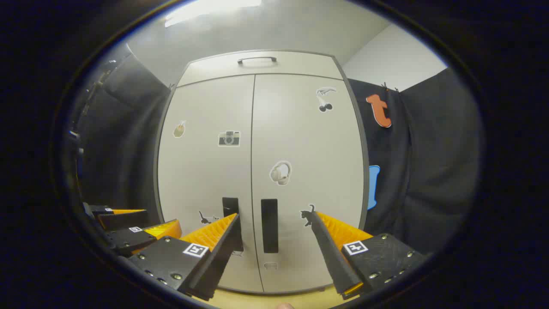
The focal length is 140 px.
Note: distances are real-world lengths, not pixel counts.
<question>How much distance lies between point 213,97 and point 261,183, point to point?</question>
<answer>Looks like 0.224 meters.</answer>
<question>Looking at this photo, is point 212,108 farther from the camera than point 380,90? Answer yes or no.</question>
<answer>No</answer>
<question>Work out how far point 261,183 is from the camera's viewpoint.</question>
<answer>0.221 meters or so.</answer>
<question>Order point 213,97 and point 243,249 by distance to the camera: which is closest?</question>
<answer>Point 243,249 sits closer.</answer>
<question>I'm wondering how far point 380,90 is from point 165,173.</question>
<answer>The distance is about 1.026 meters.</answer>
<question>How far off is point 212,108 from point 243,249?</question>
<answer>0.323 meters</answer>
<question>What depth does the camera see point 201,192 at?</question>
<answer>Depth: 0.215 meters.</answer>
